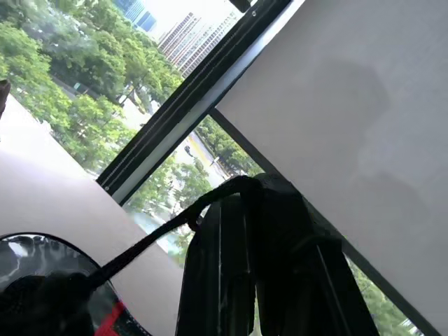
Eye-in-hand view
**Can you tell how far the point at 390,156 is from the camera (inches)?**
24.2 in

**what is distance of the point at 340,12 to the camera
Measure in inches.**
24.2 in

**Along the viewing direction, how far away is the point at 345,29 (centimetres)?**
61.7 cm

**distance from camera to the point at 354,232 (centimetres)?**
65.1 cm

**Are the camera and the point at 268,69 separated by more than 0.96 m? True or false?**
false

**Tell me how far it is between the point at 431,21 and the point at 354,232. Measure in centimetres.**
47.9 cm

